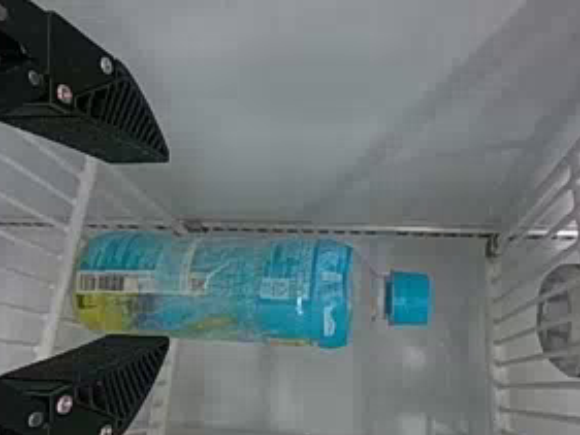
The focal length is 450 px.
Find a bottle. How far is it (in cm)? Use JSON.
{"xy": [184, 287], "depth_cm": 24.5}
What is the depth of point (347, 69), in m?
0.20
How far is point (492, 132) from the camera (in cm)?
24.5
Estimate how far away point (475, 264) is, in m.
0.41
